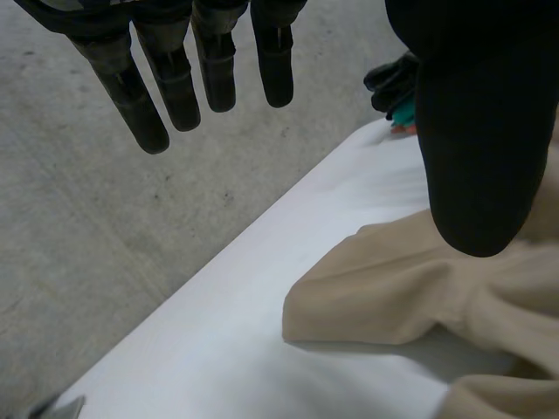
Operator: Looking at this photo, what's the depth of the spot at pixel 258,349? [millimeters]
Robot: 327 millimeters.
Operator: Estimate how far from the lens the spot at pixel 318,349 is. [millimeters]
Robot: 284 millimeters.
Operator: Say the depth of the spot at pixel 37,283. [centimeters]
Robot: 49 centimeters.
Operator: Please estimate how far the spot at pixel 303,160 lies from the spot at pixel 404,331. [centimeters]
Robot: 60 centimeters.
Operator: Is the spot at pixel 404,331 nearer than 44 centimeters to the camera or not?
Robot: Yes.
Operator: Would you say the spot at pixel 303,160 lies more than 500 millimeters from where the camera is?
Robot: Yes.
